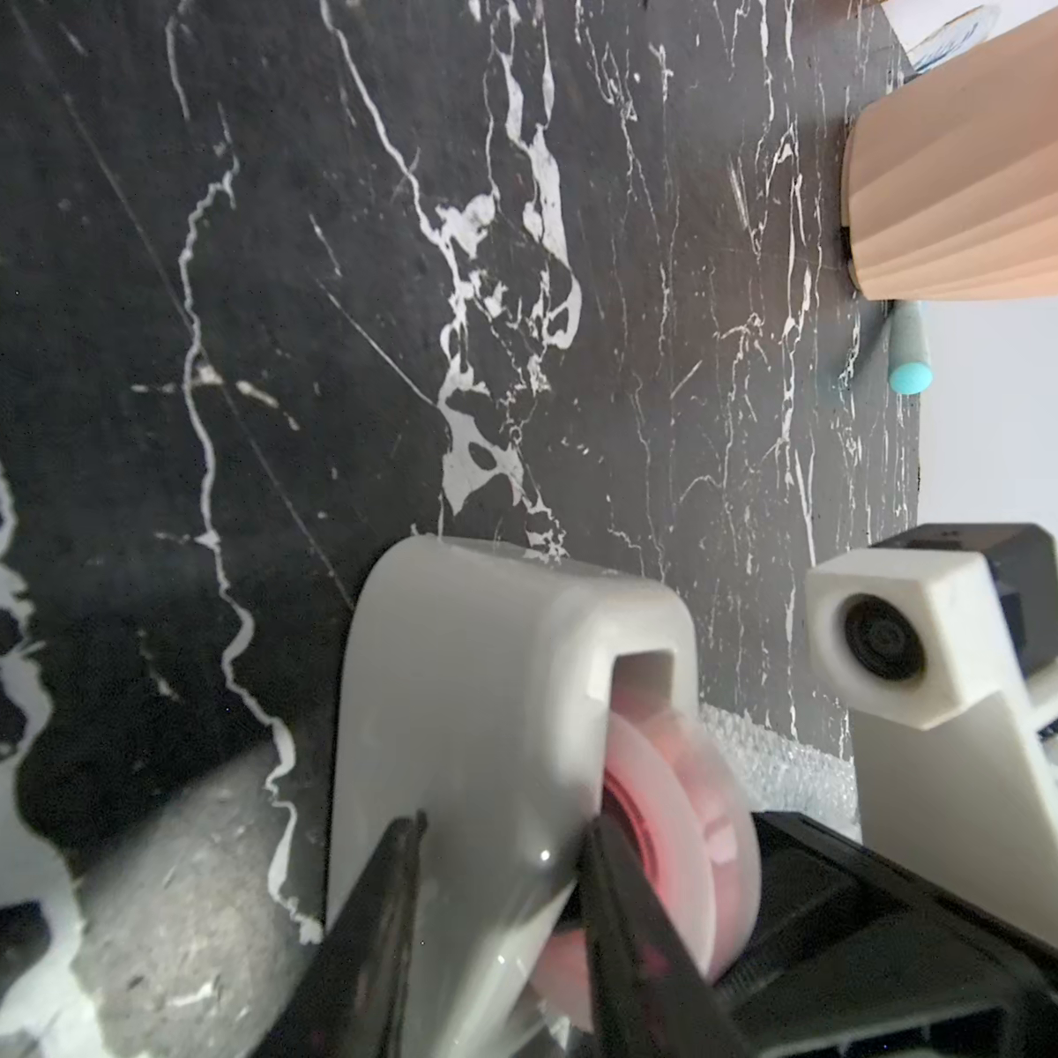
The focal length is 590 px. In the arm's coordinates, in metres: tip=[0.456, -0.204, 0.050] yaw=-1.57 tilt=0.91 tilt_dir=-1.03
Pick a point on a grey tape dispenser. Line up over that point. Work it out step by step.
Grey tape dispenser: pixel (502, 696)
Where the gripper would land: (503, 851)
Gap right in the image ≈ -0.003 m
Gap up in the image ≈ 0.025 m
Image right, in the arm's axes = (cos(yaw), sin(yaw)) = (cos(-1.57), sin(-1.57)) = (0.001, -1.000)
Image up, in the arm's axes = (-sin(yaw), cos(yaw)) = (1.000, 0.001)
Move = gap right × image right + gap up × image up = -0.003 × (0.001, -1.000) + 0.025 × (1.000, 0.001) = (0.025, 0.003) m
Target = tip + move = (0.456, -0.204) + (0.025, 0.003) = (0.481, -0.201) m
Distance to move = √(0.025² + 0.003²) = 0.025 m
Lined up already (within 0.02 m)? 0.025 ≥ 0.02, so no
